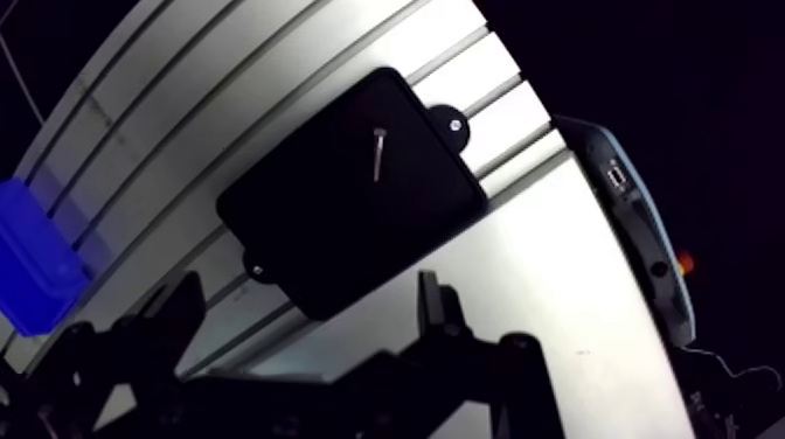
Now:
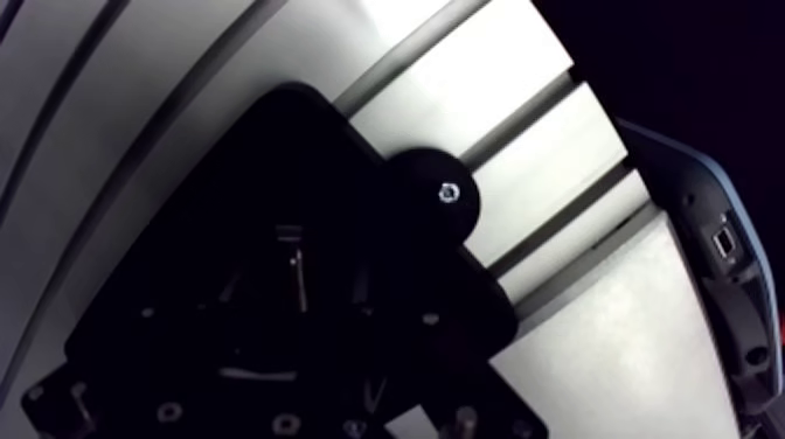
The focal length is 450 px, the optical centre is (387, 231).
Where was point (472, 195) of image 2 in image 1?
[466, 128]
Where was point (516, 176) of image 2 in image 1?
[490, 124]
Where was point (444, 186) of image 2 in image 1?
[453, 121]
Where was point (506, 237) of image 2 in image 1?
[484, 156]
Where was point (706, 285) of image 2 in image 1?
[615, 213]
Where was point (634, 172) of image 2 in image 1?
[555, 129]
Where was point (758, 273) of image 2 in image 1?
[640, 198]
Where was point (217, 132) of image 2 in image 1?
[348, 85]
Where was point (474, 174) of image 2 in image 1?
[469, 121]
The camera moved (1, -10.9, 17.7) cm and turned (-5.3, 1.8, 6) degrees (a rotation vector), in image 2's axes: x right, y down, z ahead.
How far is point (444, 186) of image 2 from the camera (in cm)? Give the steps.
Same point in image 1: (453, 121)
Lens distortion: small
Without the rotation = (453, 121) rotated by (5.3, -1.8, -6) degrees = (426, 71)
Disparity in y = 71 − 186 = -115 px
Pixels from centre = 71 − 231 = -160 px
Depth = (focal length × move down − pixels from centre × move ahead) / disparity = (450 × (-10.9) − (-160) × 17.7) / (-115) = (-4905 − (-2832)) / (-115) = -2073 / (-115) = 18.0 cm
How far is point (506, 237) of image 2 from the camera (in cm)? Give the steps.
Same point in image 1: (484, 156)
Lens distortion: small
Without the rotation = (484, 156) rotated by (5.3, -1.8, -6) degrees = (461, 104)
Disparity in y = 104 − 237 = -133 px
Pixels from centre = 104 − 231 = -127 px
Depth = (focal length × move down − pixels from centre × move ahead) / disparity = (450 × (-10.9) − (-127) × 17.7) / (-133) = (-4905 − (-2247.9)) / (-133) = -2657.1 / (-133) = 20.0 cm
